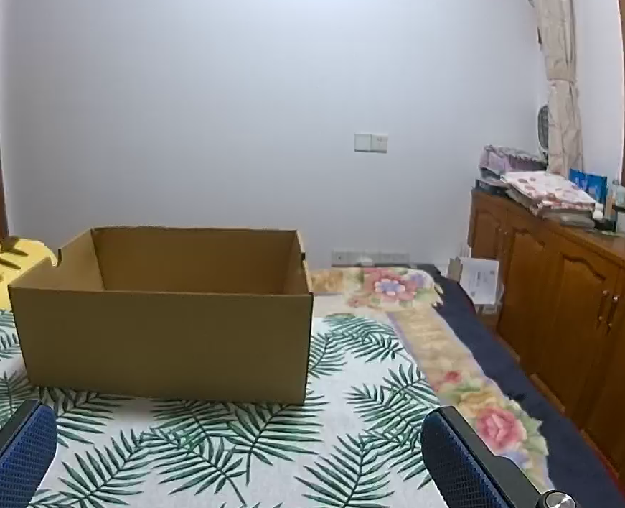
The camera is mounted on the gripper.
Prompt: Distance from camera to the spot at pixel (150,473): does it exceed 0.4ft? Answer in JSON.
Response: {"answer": true}

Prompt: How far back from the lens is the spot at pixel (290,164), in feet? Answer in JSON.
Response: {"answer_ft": 7.2}

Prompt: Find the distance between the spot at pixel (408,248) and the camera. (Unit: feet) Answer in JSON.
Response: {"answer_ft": 7.9}

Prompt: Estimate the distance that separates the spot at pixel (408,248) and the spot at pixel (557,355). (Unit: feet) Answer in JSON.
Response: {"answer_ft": 3.5}

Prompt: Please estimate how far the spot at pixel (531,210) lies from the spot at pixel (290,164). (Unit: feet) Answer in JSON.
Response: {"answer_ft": 3.8}

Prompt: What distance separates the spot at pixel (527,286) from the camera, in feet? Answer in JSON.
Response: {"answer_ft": 5.9}

